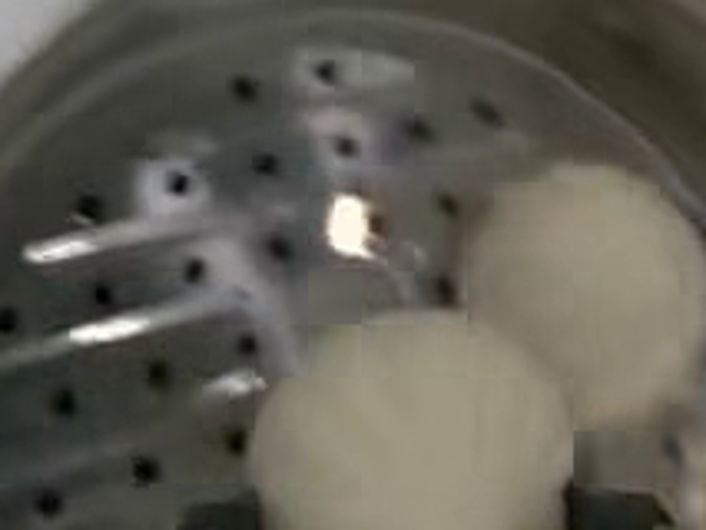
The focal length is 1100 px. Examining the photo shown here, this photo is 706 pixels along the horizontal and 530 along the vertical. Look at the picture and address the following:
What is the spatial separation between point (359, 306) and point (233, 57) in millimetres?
78

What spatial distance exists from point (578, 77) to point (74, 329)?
17.1 cm

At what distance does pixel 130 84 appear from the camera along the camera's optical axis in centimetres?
29.4

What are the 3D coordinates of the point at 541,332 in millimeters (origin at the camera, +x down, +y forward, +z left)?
(18, 289, -50)

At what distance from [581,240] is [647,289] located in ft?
0.071

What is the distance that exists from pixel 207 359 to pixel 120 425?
0.028m

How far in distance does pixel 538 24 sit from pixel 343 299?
0.101 meters

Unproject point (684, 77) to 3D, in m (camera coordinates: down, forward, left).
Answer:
(-0.055, 0.318, -0.097)

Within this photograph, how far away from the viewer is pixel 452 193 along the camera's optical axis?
327mm

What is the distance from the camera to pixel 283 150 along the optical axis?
0.309m

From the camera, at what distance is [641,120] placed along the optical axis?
0.344 metres

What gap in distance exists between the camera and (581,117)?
0.346m

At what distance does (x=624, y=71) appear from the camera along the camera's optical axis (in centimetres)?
32.9

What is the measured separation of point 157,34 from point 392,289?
0.097m

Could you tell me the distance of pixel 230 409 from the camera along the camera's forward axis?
0.293 metres

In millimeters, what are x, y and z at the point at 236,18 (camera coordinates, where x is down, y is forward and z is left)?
(-67, 298, 31)

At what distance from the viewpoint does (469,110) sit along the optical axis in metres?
0.333

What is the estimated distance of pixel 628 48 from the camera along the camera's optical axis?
1.046 feet
